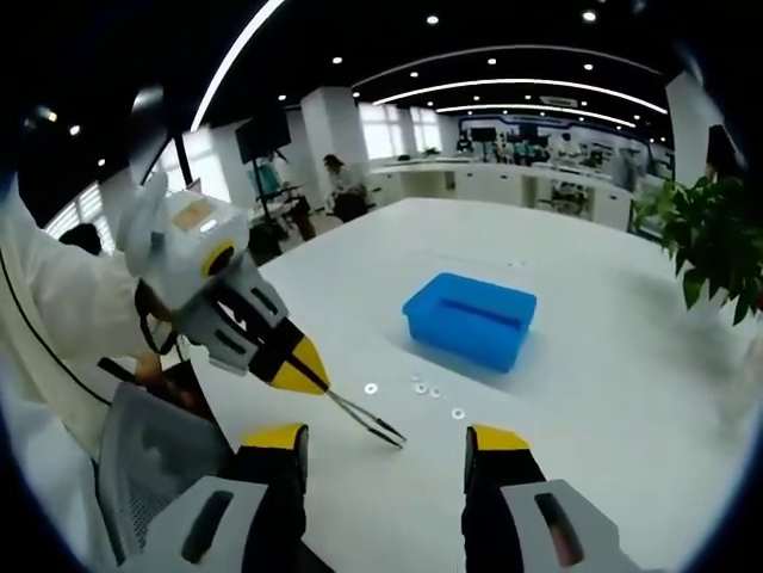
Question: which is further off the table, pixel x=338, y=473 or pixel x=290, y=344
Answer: Pixel x=290, y=344.

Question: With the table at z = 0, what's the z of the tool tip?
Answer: 13.1 cm.

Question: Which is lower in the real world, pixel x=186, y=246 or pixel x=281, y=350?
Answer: Pixel x=281, y=350.

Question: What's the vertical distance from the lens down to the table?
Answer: 25.2 cm.

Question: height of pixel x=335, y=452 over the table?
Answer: 0.0 cm.

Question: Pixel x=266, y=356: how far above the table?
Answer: 13.9 cm.

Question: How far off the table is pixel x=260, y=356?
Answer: 14.1 cm.

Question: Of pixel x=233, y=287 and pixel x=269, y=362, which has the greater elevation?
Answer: Pixel x=233, y=287.

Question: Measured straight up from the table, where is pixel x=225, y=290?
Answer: 18.9 cm.

